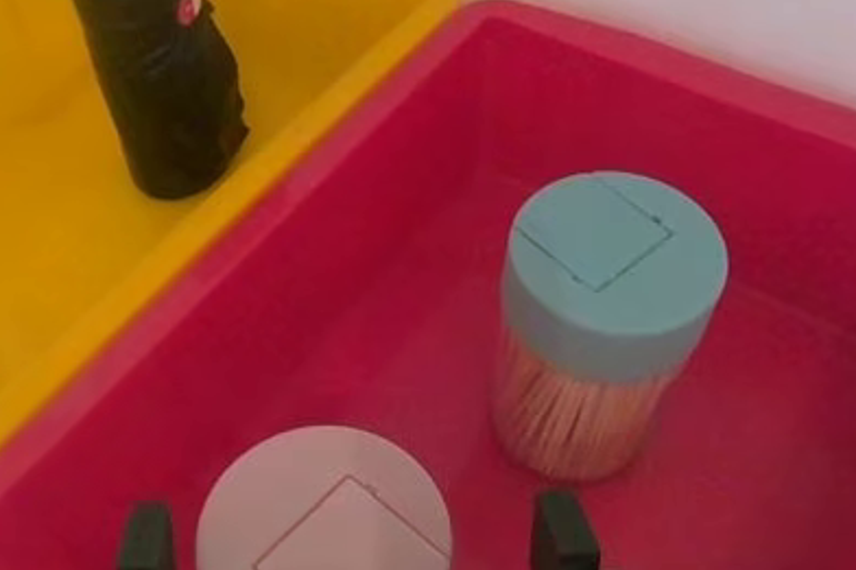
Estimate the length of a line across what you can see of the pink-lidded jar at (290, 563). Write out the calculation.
Real size ≈ 5.3 cm
Endpoints: (197, 563), (450, 563)
Size in the image = 450 - 197 = 253 px
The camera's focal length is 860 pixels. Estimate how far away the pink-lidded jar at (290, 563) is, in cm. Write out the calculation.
Distance = focal length × real size / size in the image = 860 × 5.3 / 253 = 18.0 cm
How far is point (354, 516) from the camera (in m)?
0.184
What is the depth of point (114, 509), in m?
0.259
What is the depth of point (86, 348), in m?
0.245
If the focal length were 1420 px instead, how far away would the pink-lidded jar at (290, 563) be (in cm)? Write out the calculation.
Distance = focal length × real size / size in the image = 1420 × 5.3 / 253 = 29.7 cm
